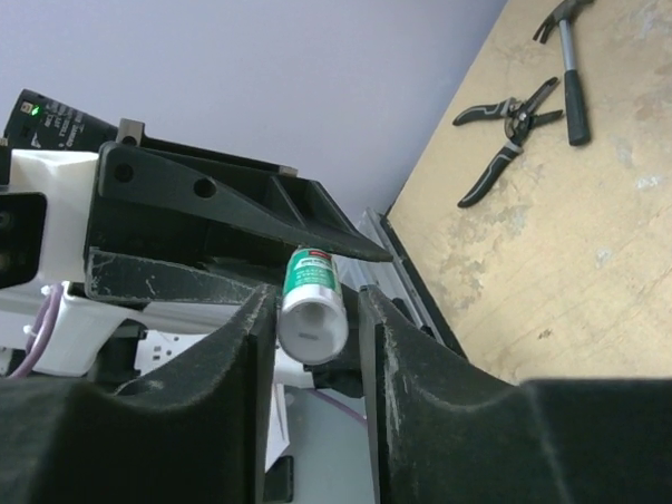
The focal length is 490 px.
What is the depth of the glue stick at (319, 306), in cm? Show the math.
Physical span: about 1.7 cm
Edge pixels: (282, 306), (342, 306)
Span in pixels = 342 - 282 = 60 px
Depth = focal length * physical span / span in pixels = 490 * 1.7 / 60 = 13.9 cm
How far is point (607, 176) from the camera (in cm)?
42.7
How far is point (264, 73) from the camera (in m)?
0.641
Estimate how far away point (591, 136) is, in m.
0.450
